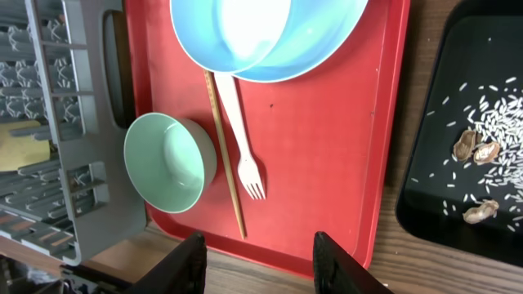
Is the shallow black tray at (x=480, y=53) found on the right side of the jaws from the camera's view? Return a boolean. true
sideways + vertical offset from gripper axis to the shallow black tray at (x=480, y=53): 17.0 cm right; 5.2 cm up
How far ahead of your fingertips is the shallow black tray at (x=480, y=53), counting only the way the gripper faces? 14.4 cm
